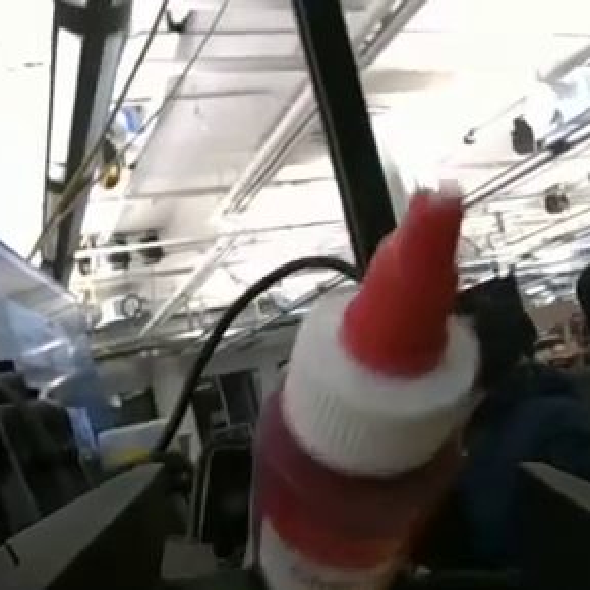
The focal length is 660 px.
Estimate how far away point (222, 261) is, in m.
4.82
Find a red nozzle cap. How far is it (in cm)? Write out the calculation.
Pixel: (403, 304)
Endpoints: (367, 275), (455, 291)
Size in pixels = √((455 - 367)² + (291 - 275)²) = 89 px
Real size ≈ 1.1 cm
Distance = focal length × real size / size in pixels = 660 × 1.1 / 89 = 8.2 cm
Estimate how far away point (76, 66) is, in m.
2.06
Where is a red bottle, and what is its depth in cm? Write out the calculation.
Pixel: (357, 446)
Endpoints: (277, 390), (454, 473)
Size in pixels = √((454 - 277)² + (473 - 390)²) = 195 px
Real size ≈ 2.9 cm
Distance = focal length × real size / size in pixels = 660 × 2.9 / 195 = 9.8 cm
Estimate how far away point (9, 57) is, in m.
2.72
